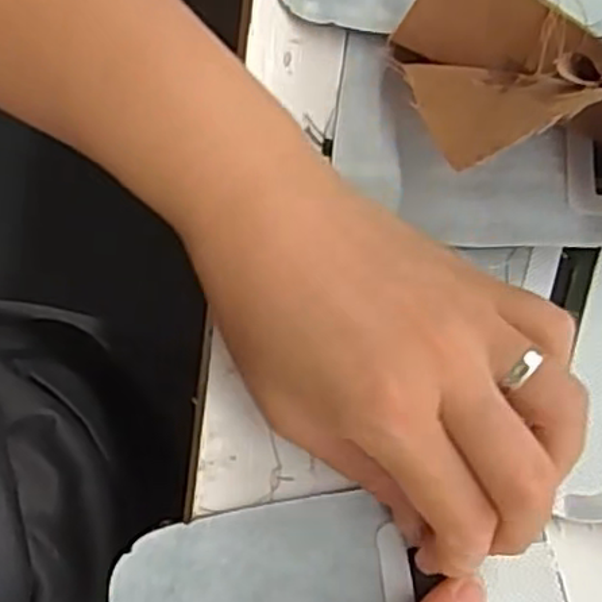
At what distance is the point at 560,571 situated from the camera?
248 mm

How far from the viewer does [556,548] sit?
25.0 centimetres

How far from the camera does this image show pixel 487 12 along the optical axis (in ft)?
0.869

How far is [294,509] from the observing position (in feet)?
0.843

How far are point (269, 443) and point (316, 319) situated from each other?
62 millimetres

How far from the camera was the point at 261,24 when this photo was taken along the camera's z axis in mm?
309

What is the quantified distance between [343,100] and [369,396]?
0.125 meters

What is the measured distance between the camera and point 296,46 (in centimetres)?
30.5

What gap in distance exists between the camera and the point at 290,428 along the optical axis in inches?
9.49

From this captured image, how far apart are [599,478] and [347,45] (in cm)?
17.2

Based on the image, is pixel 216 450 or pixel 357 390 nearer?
pixel 357 390

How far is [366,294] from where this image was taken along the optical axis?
0.731 ft

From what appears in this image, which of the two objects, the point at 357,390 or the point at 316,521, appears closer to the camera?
the point at 357,390

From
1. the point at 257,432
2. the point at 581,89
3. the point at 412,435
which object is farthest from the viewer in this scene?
the point at 257,432

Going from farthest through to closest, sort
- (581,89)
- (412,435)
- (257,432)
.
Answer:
(257,432), (581,89), (412,435)

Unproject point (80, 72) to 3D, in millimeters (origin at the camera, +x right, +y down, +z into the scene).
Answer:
(-64, -66, 245)

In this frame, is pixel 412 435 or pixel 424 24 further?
pixel 424 24

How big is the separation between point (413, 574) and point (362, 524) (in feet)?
0.068

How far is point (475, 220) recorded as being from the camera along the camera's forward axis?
0.884ft

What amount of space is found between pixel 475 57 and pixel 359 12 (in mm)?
51

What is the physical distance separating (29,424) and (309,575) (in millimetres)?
161

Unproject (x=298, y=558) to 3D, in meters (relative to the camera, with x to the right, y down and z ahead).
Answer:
(0.000, 0.077, 0.254)

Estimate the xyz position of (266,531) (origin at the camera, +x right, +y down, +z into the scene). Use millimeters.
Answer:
(-10, 69, 256)
